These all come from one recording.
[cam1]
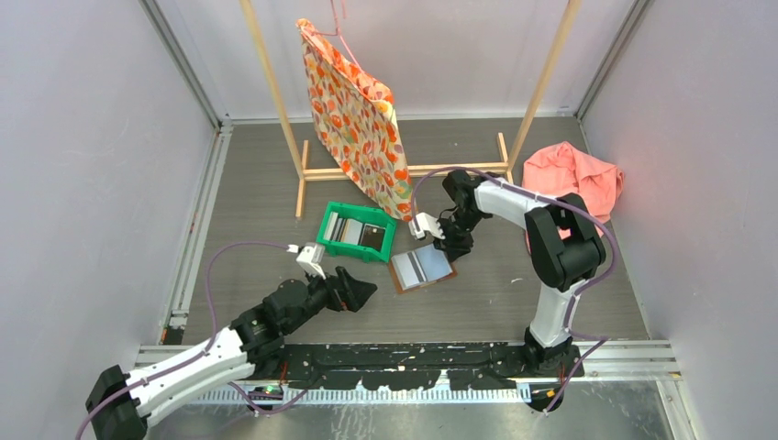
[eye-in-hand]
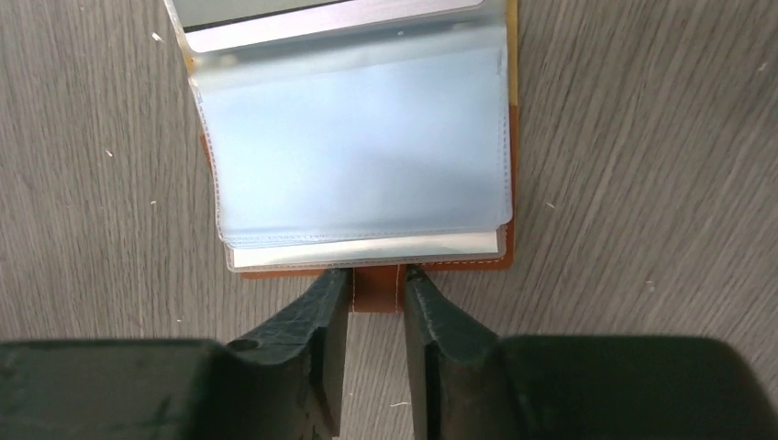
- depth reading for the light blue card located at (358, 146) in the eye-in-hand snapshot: 11.8 centimetres
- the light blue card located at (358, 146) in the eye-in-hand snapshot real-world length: 9.2 centimetres
